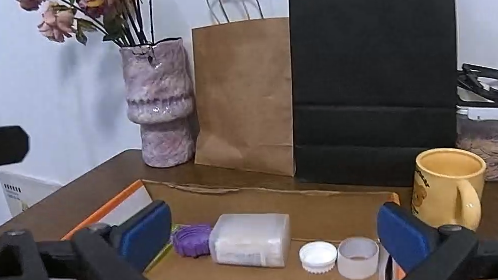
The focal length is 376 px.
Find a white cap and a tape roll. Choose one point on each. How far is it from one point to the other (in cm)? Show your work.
White cap: pixel (318, 257), depth: about 38.5 cm
Tape roll: pixel (358, 257), depth: about 37.2 cm
Offset in the image plane: about 4.1 cm
Depth offset = 38.5 - 37.2 = 1.3 cm
Distance = sqrt(offset in the image plane^2 + depth offset^2) = sqrt(4.1^2 + 1.3^2) = 4.3 cm
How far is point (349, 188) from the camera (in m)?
0.579
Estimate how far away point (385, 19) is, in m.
0.508
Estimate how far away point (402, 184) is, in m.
0.555
